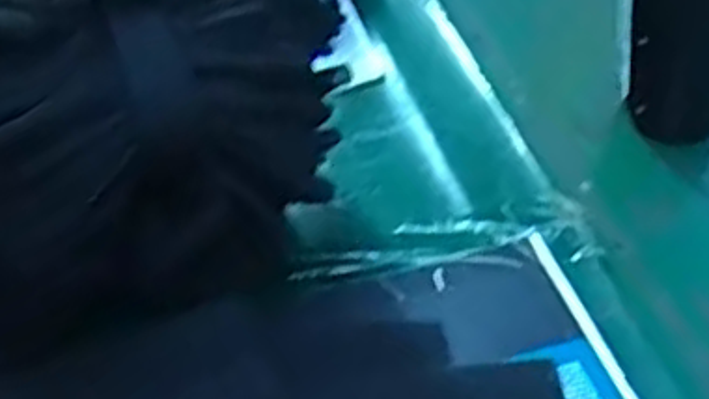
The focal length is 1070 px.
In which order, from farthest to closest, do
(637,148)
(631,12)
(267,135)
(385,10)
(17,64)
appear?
(385,10) → (637,148) → (631,12) → (267,135) → (17,64)

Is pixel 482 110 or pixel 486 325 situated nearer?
pixel 486 325

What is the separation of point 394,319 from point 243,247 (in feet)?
0.272

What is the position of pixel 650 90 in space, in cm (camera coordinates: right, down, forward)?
(17.0, -6.3, 62.8)

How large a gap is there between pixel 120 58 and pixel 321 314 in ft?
0.524

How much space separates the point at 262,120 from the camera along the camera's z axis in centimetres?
50.2

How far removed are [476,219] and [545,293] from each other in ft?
0.198

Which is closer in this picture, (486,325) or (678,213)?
(486,325)

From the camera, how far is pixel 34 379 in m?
0.511

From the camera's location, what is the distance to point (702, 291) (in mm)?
558

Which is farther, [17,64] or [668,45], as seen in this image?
[668,45]

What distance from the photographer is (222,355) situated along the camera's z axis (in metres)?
0.496

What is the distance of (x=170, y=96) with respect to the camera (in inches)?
18.82

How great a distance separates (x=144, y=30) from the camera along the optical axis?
0.470 metres

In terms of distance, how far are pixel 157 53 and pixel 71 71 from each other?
43mm

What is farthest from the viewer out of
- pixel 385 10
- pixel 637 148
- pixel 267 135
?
pixel 385 10

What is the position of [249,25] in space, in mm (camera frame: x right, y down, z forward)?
(-49, -81, 494)

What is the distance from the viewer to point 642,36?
0.605 m

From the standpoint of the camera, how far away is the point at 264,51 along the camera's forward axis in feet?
1.631

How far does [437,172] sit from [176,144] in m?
0.193

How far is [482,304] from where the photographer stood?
21.71 inches

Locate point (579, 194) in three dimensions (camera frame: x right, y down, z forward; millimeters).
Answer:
(125, -3, 609)
